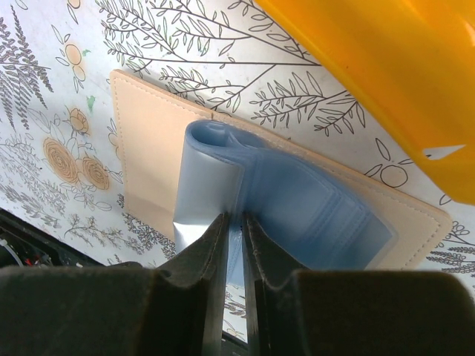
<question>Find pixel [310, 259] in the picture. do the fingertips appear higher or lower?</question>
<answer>higher</answer>
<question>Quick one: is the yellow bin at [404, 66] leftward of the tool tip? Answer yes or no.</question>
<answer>no</answer>
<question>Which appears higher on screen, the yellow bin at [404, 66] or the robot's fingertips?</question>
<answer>the yellow bin at [404, 66]</answer>
